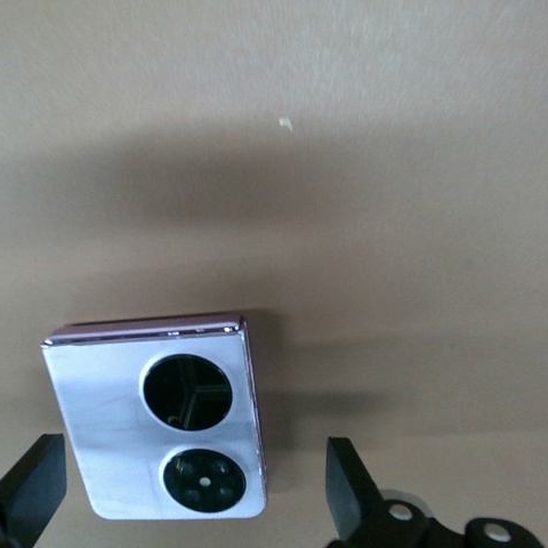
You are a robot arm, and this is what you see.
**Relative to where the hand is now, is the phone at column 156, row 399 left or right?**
left

